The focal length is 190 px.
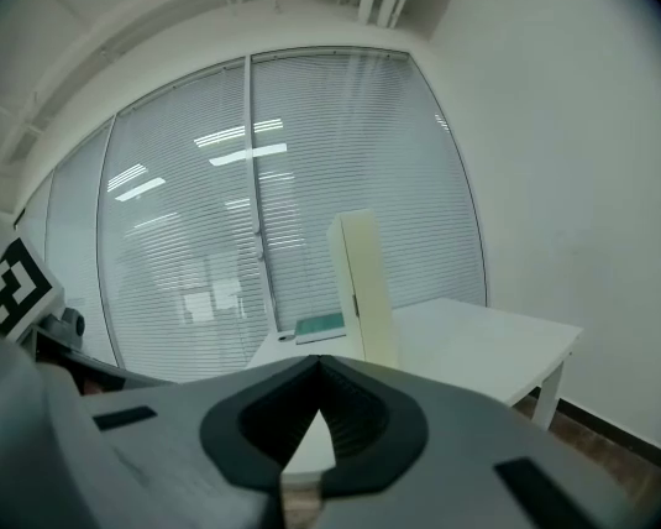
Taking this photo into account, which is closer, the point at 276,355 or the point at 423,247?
the point at 276,355

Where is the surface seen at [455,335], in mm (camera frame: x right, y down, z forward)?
(346, 197, 454)

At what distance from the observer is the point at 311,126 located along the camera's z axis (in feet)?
2.577

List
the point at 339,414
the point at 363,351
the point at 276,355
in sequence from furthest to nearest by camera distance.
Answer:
the point at 276,355 > the point at 363,351 > the point at 339,414

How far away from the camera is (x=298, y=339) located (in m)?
0.594

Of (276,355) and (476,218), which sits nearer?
(276,355)

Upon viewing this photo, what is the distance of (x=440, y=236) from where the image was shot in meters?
0.834

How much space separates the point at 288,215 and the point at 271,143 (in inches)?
14.89

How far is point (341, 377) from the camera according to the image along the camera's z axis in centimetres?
8.2

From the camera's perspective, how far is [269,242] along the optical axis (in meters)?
0.774

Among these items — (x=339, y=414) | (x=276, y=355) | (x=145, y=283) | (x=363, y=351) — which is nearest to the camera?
(x=339, y=414)

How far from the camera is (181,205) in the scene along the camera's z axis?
725 millimetres

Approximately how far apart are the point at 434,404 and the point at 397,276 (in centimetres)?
80.4

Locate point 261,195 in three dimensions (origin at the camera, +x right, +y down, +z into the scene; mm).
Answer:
(-307, -306, 769)

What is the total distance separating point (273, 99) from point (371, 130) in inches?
21.61

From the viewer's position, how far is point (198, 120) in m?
0.727

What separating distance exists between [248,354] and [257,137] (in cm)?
102.9

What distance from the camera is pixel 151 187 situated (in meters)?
0.710

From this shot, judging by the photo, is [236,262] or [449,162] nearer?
[236,262]

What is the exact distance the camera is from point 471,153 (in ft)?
2.546

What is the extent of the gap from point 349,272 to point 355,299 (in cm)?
4.6

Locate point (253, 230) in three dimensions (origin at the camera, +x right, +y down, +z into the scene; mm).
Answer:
(-322, -143, 740)

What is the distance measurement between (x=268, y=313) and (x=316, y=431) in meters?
0.568
